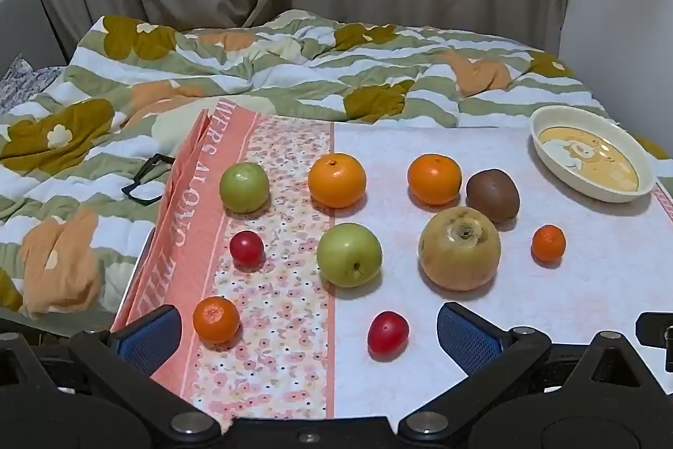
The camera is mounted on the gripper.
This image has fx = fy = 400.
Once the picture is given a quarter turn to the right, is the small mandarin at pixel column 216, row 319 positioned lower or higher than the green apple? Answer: higher
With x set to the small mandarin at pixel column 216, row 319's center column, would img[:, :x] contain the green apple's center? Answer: no
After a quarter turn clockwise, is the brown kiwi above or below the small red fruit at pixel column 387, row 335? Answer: below
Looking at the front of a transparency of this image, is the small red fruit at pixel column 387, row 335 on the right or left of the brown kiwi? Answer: left
